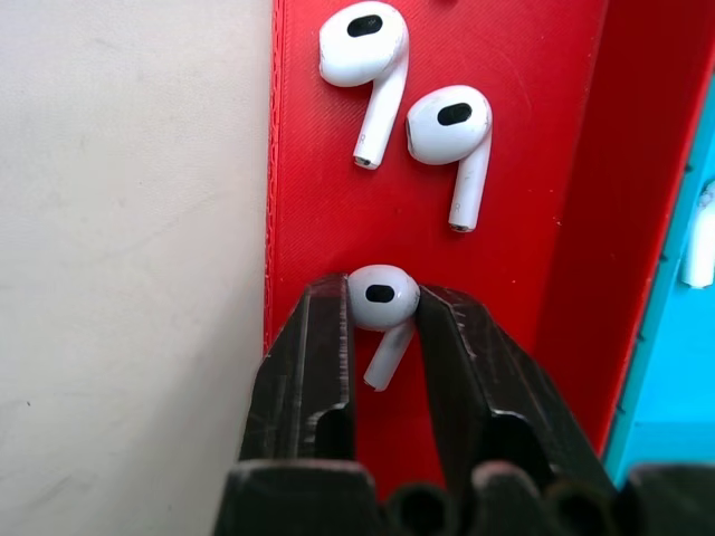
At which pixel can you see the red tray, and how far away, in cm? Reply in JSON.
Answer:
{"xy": [581, 168], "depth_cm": 9.7}

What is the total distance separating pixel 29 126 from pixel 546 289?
0.399 feet

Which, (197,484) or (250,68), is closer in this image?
(250,68)

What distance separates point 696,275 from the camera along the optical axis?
4.13 inches

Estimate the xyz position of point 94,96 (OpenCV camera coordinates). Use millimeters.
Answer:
(-55, -36, 93)

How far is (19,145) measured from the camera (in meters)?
0.094

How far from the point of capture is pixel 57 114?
9.3 centimetres

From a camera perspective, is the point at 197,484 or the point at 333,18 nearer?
the point at 333,18

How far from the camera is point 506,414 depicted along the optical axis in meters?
0.061

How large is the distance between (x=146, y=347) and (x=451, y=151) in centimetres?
8.5

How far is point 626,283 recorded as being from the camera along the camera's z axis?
0.081 metres

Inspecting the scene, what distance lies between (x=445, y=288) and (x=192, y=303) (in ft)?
0.194

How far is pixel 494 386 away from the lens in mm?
64

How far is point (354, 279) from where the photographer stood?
9.3cm

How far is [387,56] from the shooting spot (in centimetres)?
8.0

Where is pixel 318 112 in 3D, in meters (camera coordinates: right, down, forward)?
(-0.007, -0.033, 0.093)

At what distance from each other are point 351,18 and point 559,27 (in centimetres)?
4.5

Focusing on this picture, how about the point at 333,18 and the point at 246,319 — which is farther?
the point at 246,319
